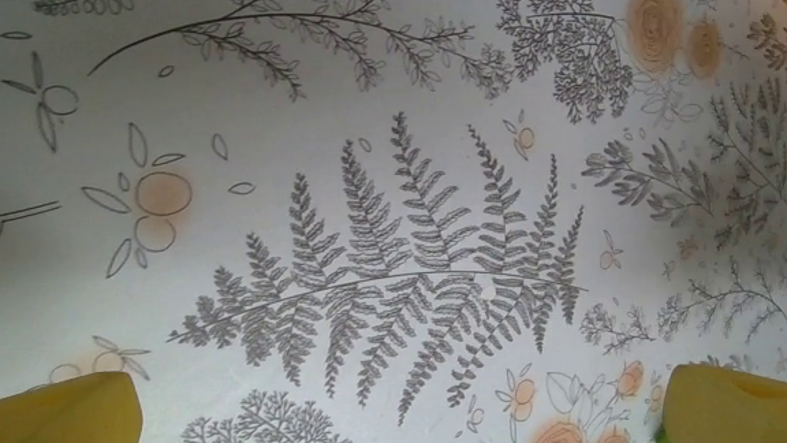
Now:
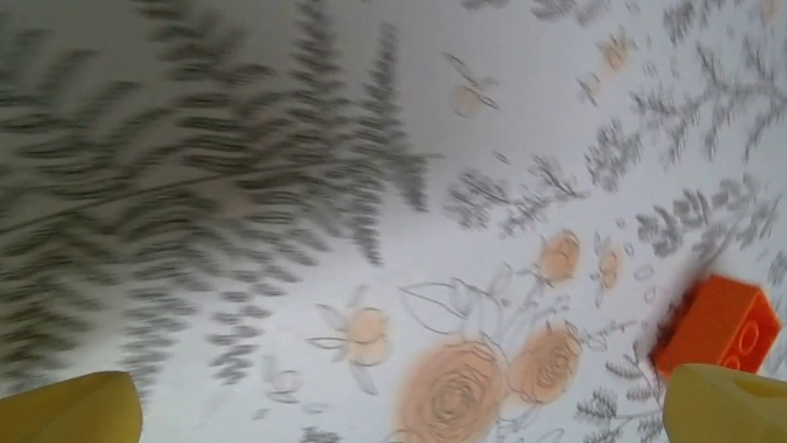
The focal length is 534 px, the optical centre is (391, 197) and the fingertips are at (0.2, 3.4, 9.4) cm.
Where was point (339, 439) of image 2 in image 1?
out of view
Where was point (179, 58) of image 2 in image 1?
[490, 200]
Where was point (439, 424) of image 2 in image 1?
out of view
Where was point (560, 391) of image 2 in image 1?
out of view
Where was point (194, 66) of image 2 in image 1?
[495, 206]
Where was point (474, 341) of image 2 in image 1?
[574, 424]
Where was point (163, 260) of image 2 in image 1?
[447, 315]
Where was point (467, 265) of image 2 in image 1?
[583, 368]
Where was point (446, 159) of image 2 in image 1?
[589, 293]
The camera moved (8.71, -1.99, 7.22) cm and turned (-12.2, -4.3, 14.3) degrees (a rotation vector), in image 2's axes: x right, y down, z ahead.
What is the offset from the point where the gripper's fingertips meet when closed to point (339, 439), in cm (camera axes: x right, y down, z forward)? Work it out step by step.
In image 1: out of view, so can't triangulate
Estimated depth ≈ 14.4 cm
Right of the camera = (x - centre x) * depth / focal length = (339 - 391) * 14.4 / 534 = -1.4 cm
Down from the camera = (y - centre y) * depth / focal length = (439 - 197) * 14.4 / 534 = 6.5 cm
From the fingertips = (right, down, depth) - fingertips = (-1.4, 6.5, 14.4) - (0.2, 3.4, 9.4) = (-1.6, 3.1, 5.0) cm
Is that point where the fingertips would close? no
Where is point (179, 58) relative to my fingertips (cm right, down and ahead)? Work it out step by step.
In image 1: (490, 200)
Lens distortion: small
Corrected for the turn = (490, 200) rotated by (12.2, 4.3, -14.3) degrees = (518, 54)
Parallax in x = 518 - 179 = 339 px
Pixels from centre = 518 - 391 = 127 px
Depth = (focal length * move right - pixels from centre * move ahead) / parallax = (534 * 8.71 - 127 * 7.22) / 339 = (4651.14 - 916.94) / 339 = 3734.2 / 339 = 11.0 cm
Right of the camera = (x - centre x) * depth / focal length = (179 - 391) * 11.0 / 534 = -4.4 cm
Down from the camera = (y - centre y) * depth / focal length = (58 - 197) * 11.0 / 534 = -2.9 cm
From the fingertips = (right, down, depth) - fingertips = (-4.4, -2.9, 11.0) - (0.2, 3.4, 9.4) = (-4.6, -6.3, 1.6) cm
Is that point where the fingertips would close? no
